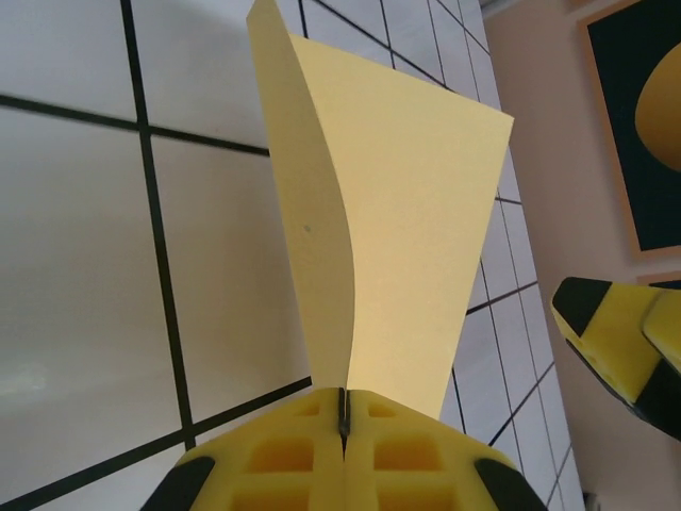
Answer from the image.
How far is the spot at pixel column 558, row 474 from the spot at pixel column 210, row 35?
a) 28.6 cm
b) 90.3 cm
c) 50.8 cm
c) 50.8 cm
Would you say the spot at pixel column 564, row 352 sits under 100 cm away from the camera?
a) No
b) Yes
b) Yes
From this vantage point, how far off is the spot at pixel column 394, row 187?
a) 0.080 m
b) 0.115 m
b) 0.115 m
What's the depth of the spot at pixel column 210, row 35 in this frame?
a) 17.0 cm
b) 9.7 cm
a) 17.0 cm
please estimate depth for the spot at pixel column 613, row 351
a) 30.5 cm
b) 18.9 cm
b) 18.9 cm
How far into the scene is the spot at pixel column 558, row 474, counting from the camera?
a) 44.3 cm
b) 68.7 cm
a) 44.3 cm
